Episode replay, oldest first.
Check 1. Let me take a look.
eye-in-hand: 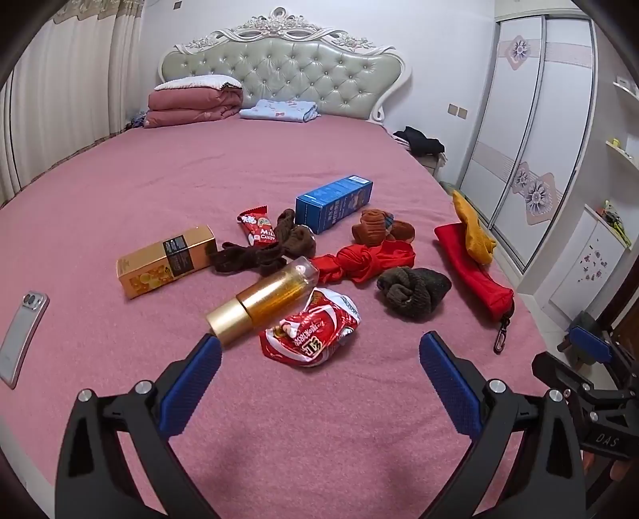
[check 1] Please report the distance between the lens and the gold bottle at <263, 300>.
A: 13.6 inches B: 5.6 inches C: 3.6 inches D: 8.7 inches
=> D: 8.7 inches
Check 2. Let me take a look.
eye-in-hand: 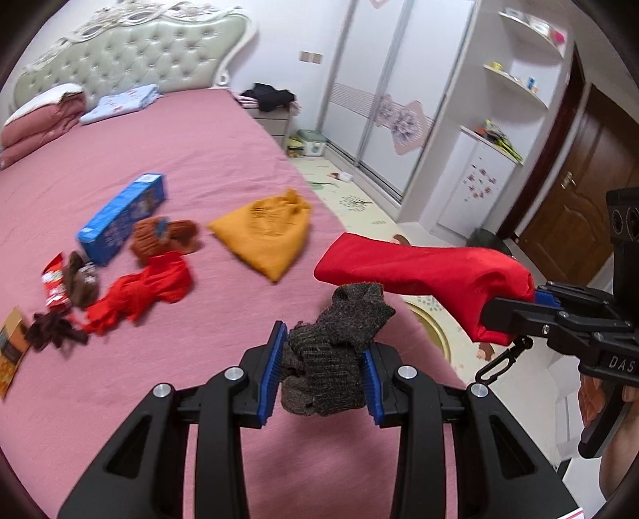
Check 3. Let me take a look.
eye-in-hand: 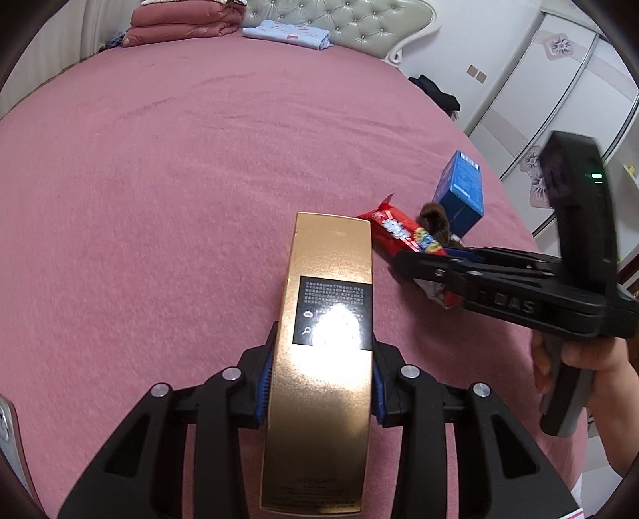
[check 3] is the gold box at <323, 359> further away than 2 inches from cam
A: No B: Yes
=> B: Yes
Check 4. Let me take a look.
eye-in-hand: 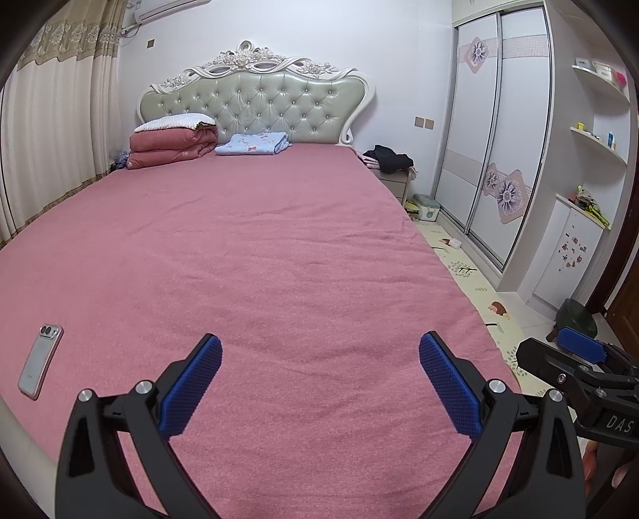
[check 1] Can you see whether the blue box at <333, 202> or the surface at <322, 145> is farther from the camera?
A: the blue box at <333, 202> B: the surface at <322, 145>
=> B: the surface at <322, 145>
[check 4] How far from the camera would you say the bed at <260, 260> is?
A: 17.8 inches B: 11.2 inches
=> A: 17.8 inches
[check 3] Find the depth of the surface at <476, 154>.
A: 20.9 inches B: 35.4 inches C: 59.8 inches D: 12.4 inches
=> A: 20.9 inches
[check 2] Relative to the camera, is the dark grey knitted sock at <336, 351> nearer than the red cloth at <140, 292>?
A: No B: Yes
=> B: Yes
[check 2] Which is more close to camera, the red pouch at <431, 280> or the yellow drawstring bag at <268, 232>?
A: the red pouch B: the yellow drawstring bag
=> A: the red pouch
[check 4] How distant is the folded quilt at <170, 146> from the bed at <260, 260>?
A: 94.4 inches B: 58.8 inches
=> B: 58.8 inches
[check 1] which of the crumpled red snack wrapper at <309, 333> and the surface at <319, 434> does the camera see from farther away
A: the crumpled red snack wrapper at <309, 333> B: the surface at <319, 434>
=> A: the crumpled red snack wrapper at <309, 333>
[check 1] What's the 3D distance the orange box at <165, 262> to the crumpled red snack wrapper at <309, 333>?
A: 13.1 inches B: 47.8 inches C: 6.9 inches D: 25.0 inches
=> C: 6.9 inches
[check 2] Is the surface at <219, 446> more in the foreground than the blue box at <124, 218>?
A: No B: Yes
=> B: Yes
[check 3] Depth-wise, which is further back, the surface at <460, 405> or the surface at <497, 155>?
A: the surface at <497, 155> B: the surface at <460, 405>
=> A: the surface at <497, 155>
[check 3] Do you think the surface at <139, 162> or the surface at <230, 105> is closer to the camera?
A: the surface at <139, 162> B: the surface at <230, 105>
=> A: the surface at <139, 162>
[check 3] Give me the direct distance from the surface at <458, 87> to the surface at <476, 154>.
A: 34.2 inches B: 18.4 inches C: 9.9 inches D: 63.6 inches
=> D: 63.6 inches
